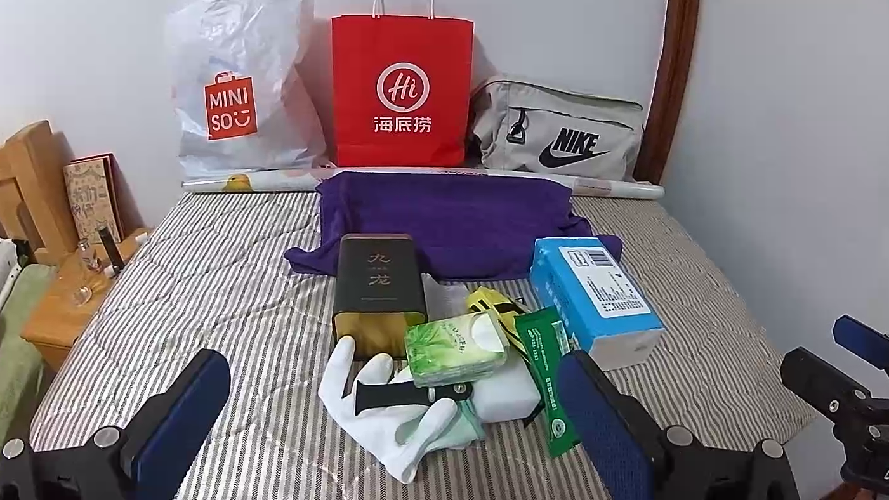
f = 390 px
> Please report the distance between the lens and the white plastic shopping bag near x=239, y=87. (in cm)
~52.5 cm
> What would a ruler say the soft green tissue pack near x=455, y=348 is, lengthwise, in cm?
~7.8 cm
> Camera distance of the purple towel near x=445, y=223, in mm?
~541 mm
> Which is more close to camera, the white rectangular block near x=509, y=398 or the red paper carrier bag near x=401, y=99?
the white rectangular block
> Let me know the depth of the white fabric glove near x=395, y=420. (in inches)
~10.5 in
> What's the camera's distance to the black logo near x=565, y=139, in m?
~0.622 m
